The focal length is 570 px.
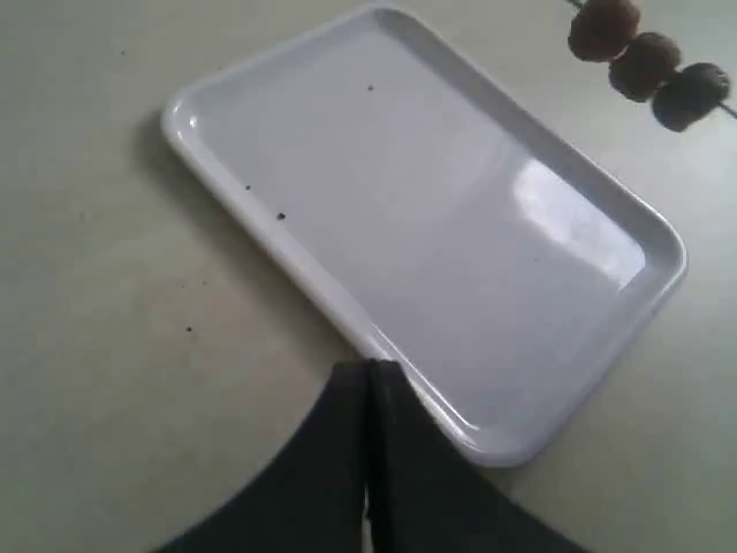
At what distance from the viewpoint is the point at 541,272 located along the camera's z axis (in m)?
0.311

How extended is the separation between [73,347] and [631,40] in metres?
0.263

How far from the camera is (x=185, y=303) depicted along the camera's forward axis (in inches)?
10.58

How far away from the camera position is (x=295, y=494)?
70 mm

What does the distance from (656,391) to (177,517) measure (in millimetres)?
231

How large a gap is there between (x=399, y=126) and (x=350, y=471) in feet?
0.960

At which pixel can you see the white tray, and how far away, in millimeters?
(438, 220), 316 millimeters

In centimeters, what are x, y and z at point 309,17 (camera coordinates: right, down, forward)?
(-3.9, -15.7, 38.4)

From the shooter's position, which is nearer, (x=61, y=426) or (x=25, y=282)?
(x=61, y=426)

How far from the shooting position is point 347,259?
0.294 meters

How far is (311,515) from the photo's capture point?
6.5cm

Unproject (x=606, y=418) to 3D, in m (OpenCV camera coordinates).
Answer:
(0.115, 0.081, 0.275)

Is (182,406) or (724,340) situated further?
(724,340)

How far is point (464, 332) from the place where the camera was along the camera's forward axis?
0.284 meters

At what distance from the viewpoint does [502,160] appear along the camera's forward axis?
348mm

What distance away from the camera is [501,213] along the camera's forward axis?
327 mm

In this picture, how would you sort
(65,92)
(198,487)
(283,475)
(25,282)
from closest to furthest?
1. (283,475)
2. (198,487)
3. (25,282)
4. (65,92)

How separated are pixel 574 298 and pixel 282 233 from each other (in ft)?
0.523
